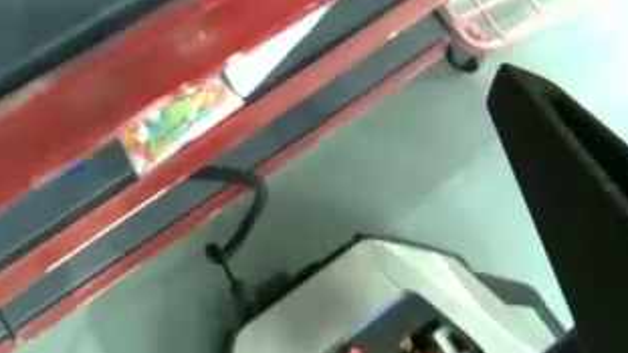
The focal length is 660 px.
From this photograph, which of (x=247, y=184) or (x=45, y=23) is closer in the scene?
(x=45, y=23)

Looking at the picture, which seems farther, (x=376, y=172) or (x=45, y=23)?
(x=376, y=172)

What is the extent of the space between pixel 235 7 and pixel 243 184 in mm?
825

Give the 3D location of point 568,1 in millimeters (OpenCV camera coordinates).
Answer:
(488, -347, 1379)

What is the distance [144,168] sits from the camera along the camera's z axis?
612mm

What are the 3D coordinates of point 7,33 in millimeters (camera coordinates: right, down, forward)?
(-101, -47, 202)

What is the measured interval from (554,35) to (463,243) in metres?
0.438

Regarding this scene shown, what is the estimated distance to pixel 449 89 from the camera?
1309 millimetres

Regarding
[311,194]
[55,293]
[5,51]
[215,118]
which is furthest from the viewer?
[311,194]

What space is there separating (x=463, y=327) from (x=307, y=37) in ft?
1.848

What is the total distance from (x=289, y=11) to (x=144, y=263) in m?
0.849

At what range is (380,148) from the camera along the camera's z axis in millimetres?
1246

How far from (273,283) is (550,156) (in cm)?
105.1

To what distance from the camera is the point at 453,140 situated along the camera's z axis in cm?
130.6

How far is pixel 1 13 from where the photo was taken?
0.666ft

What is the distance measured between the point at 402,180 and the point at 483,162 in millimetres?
171

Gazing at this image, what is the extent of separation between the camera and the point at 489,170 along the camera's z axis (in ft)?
4.365

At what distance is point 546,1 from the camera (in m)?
1.338

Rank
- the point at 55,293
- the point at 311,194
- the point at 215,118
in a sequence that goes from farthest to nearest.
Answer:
the point at 311,194
the point at 55,293
the point at 215,118

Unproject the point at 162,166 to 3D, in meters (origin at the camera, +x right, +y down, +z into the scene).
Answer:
(-0.145, -0.009, 0.623)

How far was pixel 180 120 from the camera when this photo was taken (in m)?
0.622

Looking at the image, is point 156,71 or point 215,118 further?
point 215,118

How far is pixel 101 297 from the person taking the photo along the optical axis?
3.386 ft
